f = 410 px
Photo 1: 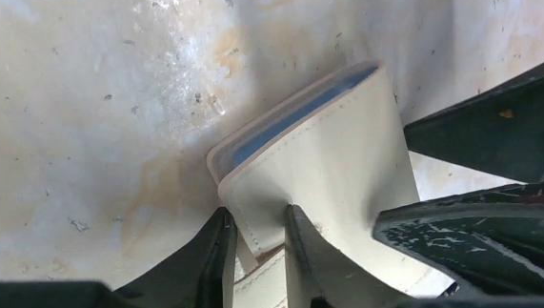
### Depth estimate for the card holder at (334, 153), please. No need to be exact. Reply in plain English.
149 mm from the camera.

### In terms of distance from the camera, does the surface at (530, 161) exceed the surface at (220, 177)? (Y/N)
Y

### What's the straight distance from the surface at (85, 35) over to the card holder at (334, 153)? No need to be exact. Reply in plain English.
Straight line: 88 mm.

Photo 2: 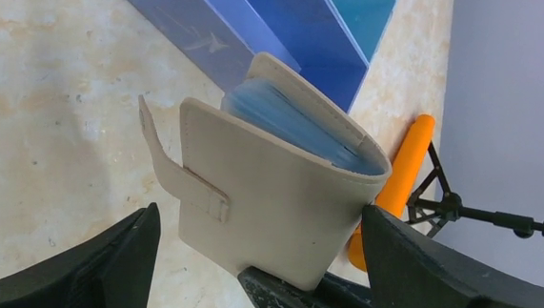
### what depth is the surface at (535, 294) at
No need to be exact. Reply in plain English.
73 mm, roughly.

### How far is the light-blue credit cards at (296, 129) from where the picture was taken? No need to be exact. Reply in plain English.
Roughly 155 mm.

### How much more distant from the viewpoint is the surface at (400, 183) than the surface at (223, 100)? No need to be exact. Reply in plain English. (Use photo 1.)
39 mm.

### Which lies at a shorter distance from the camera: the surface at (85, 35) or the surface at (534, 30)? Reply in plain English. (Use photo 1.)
The surface at (85, 35) is the nearer one.

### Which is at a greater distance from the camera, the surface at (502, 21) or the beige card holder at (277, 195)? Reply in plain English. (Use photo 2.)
I'd go with the surface at (502, 21).

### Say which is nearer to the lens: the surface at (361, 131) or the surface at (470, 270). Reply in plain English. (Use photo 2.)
The surface at (470, 270) is in front.

